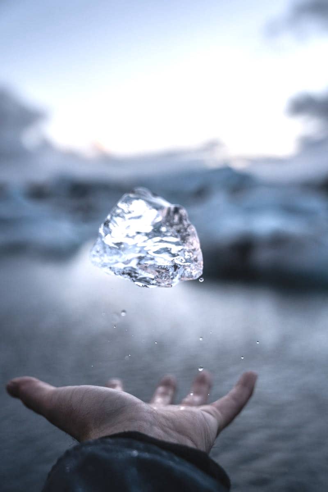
In this image, the depth of the translucent crystal at (x=148, y=242) is roughly 40 centimeters.
The distance between the lens and the spot at pixel (x=115, y=229) is 40 centimeters.
The z-distance from the camera to the spot at pixel (x=287, y=421) is 39 centimeters.
The spot at pixel (x=16, y=408) is at a depth of 40 centimeters.
The spot at pixel (x=34, y=388) has a depth from the camera of 36 centimeters.
Straight-line distance, the spot at pixel (x=16, y=408) to the translucent crystal at (x=148, y=242): 16 centimeters.
